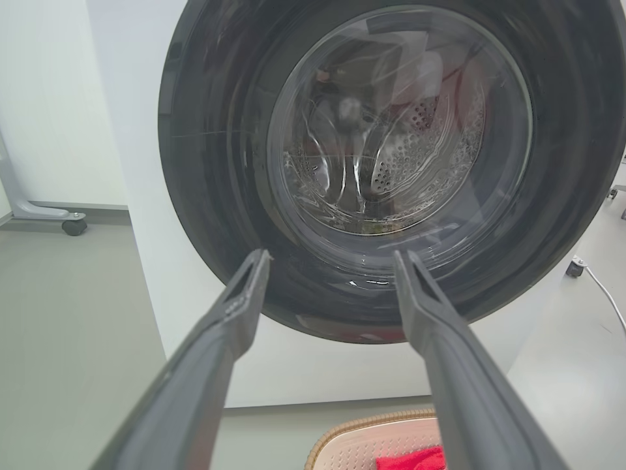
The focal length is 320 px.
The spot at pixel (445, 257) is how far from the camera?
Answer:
approximately 0.414 meters
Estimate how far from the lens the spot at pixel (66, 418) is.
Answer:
approximately 0.561 meters
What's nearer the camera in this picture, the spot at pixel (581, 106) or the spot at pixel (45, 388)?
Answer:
the spot at pixel (581, 106)
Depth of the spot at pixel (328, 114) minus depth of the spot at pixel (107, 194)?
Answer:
approximately -0.727 meters
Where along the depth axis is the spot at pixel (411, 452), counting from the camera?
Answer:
approximately 0.460 meters
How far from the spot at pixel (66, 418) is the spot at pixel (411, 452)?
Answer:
approximately 0.581 meters
